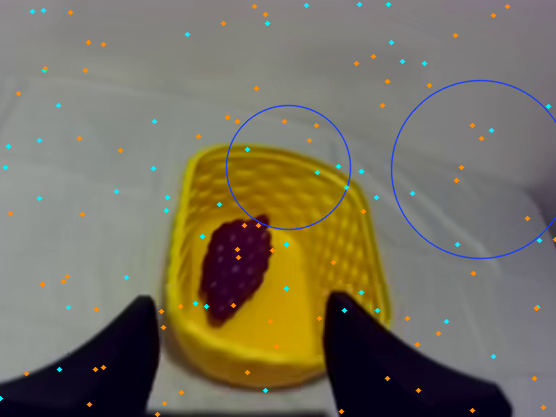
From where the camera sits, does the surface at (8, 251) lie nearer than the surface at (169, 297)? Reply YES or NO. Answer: NO
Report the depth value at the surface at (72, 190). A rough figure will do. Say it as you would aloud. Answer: Forty-five centimetres
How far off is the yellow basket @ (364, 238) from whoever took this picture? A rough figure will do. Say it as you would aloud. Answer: Forty-two centimetres
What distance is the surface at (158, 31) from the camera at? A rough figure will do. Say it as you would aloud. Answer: Fifty-six centimetres
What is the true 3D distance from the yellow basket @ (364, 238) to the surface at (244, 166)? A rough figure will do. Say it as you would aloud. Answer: Fourteen centimetres
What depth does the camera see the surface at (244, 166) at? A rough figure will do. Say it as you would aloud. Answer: Forty-five centimetres
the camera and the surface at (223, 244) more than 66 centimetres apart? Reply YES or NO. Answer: NO
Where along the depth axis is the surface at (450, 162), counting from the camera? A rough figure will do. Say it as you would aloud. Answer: Seventy-five centimetres
